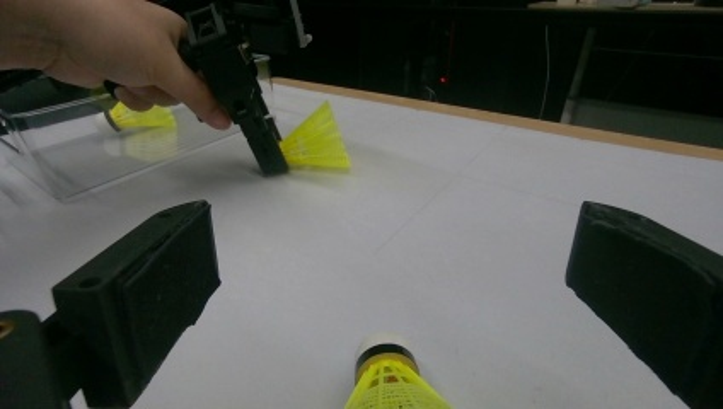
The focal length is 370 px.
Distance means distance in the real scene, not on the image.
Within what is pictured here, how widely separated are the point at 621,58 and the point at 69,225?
5.459 feet

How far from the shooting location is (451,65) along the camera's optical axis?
1.765m

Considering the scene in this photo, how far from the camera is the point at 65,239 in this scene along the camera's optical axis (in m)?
0.268

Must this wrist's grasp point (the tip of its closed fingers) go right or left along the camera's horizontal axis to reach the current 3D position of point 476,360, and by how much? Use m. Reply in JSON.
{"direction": "right", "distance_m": 0.046}

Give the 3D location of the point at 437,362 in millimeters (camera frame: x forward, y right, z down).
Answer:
(175, 37, 74)

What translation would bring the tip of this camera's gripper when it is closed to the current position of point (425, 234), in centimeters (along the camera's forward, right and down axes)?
(14.9, 3.7, 1.2)

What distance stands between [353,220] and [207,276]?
195mm

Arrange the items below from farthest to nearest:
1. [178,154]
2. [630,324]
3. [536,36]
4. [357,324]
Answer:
[536,36]
[178,154]
[357,324]
[630,324]

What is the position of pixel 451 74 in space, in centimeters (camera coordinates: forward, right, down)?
(178.2, 44.0, -63.6)

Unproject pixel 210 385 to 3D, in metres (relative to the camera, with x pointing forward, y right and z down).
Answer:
(0.168, -0.068, 0.082)

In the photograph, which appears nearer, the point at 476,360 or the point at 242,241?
the point at 476,360

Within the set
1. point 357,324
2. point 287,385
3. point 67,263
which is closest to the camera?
point 287,385

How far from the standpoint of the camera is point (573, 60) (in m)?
1.381

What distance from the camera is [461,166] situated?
34.9 centimetres

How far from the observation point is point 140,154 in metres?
0.350

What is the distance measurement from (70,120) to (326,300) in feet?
0.843

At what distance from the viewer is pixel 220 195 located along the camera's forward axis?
316 millimetres

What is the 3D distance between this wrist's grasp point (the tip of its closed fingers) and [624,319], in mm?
60

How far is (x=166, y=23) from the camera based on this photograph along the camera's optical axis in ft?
0.871

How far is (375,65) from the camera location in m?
1.516

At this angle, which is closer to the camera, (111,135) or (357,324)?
(357,324)

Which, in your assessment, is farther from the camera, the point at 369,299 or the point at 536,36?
the point at 536,36

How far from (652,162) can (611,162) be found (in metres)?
0.038

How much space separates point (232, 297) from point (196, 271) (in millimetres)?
145

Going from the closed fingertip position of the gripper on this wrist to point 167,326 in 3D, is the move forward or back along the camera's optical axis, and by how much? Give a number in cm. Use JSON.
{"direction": "back", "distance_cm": 4.3}

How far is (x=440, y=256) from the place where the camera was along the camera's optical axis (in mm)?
241

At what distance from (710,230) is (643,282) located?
0.879 ft
